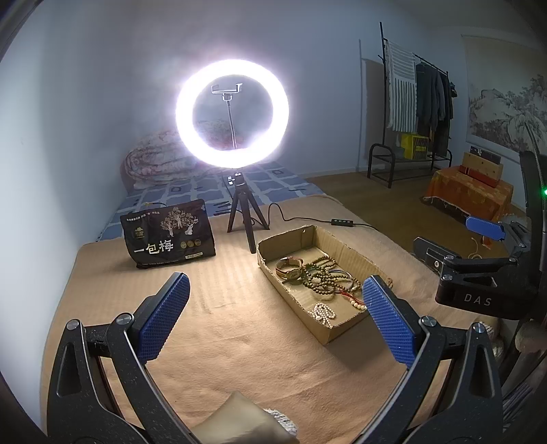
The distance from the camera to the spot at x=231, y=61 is 361 millimeters.
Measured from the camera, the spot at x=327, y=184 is 1929 millimeters away.
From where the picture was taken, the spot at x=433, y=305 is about 328 millimeters away.
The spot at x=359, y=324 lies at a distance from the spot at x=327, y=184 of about 1708 millimeters.
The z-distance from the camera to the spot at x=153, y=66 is 1132 millimeters.
